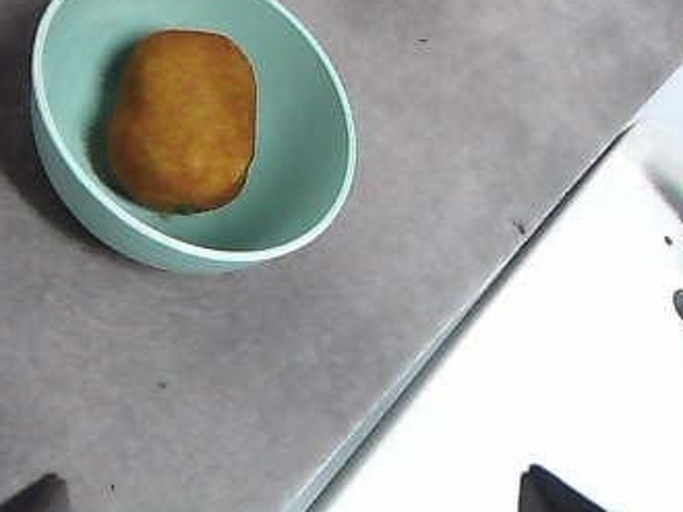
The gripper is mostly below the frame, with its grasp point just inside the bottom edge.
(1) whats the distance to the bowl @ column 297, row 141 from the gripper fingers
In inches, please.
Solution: 10.1 inches, roughly.
